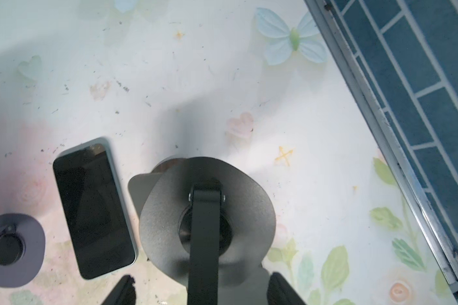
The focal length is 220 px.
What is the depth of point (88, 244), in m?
0.268
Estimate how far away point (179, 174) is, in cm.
13.5
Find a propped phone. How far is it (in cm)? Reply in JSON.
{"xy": [90, 193], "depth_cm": 27.4}
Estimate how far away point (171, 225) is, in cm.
13.9
